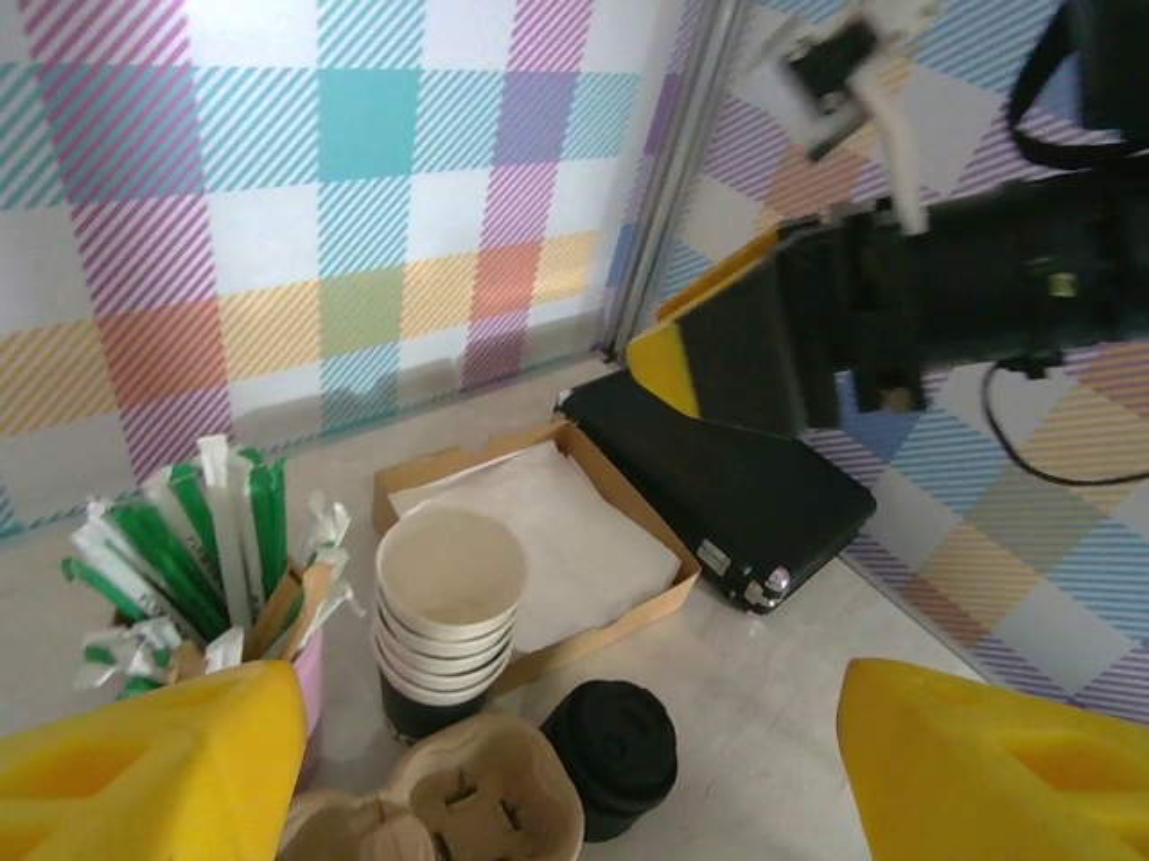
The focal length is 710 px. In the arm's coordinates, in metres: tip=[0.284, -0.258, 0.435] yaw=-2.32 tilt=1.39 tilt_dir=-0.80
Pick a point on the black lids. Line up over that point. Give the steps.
Black lids: pixel (611, 754)
Spot straight below the gripper: below the picture
Error right in the picture ~ 0.106 m
Error up in the picture ~ 0.179 m
Picture right, in the arm's axes = (cos(yaw), sin(yaw)) = (cos(-2.32), sin(-2.32)) = (-0.681, -0.732)
Picture up, in the arm's axes = (-sin(yaw), cos(yaw)) = (0.732, -0.681)
Move = error right * picture right + error up * picture up = 0.106 * (-0.681, -0.732) + 0.179 * (0.732, -0.681) = (0.059, -0.199) m
Target = tip + move = (0.284, -0.258) + (0.059, -0.199) = (0.343, -0.457) m
Length of the move = sqrt(0.059**2 + (-0.199)**2) = 0.208 m
Already lined up (within 0.02 m)? 0.208 >= 0.02, so no
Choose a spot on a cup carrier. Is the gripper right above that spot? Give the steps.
Cup carrier: pixel (485, 817)
Spot straight below the gripper: below the picture
Error right in the picture ~ 0.035 m
Error up in the picture ~ 0.154 m
Picture right, in the arm's axes = (cos(yaw), sin(yaw)) = (cos(-2.32), sin(-2.32)) = (-0.681, -0.732)
Picture up, in the arm's axes = (-sin(yaw), cos(yaw)) = (0.732, -0.681)
Move = error right * picture right + error up * picture up = 0.035 * (-0.681, -0.732) + 0.154 * (0.732, -0.681) = (0.089, -0.130) m
Target = tip + move = (0.284, -0.258) + (0.089, -0.130) = (0.373, -0.388) m
Length of the move = sqrt(0.089**2 + (-0.130)**2) = 0.158 m
Lined up (within 0.02 m)? 0.158 >= 0.02, so no
